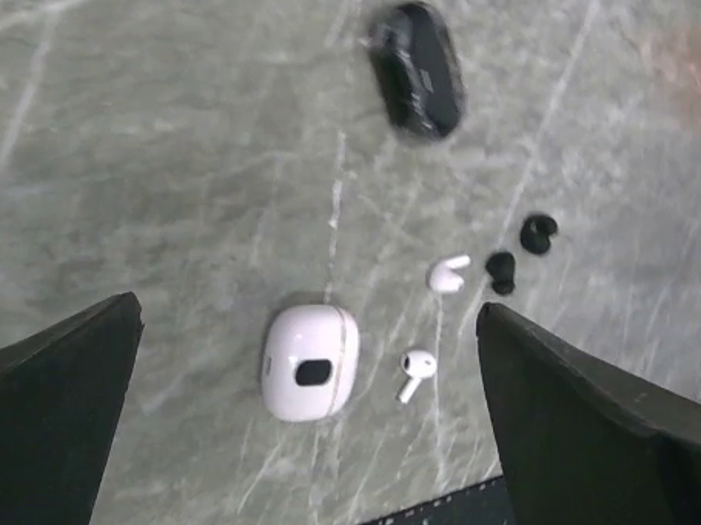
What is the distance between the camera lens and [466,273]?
1.149 ft

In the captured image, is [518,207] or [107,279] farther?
[518,207]

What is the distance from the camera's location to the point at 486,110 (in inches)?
13.07

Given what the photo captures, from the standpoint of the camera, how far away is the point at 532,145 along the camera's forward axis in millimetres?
362

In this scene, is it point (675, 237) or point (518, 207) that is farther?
point (675, 237)

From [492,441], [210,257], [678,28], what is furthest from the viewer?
[678,28]

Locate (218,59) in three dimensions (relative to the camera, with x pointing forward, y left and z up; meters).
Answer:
(0.235, 0.053, 0.081)

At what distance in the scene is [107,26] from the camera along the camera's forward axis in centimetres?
20.8

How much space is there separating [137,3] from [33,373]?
163 mm

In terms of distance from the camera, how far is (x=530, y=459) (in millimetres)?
110

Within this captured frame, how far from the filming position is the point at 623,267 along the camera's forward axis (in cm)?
45.5

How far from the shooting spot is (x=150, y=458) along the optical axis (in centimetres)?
25.5

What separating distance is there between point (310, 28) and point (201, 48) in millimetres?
52

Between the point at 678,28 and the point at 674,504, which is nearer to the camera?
the point at 674,504

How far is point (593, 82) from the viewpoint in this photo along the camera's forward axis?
0.39 meters

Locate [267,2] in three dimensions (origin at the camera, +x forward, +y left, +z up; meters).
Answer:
(0.242, 0.034, 0.107)

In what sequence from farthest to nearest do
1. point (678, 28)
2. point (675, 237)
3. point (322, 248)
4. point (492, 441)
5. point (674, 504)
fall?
1. point (675, 237)
2. point (678, 28)
3. point (492, 441)
4. point (322, 248)
5. point (674, 504)

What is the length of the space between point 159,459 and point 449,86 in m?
0.21

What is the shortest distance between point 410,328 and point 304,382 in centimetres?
8.6

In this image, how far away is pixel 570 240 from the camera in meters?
0.41

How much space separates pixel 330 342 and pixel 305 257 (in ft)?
0.14

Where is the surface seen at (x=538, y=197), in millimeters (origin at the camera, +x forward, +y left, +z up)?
(376, -116, 40)
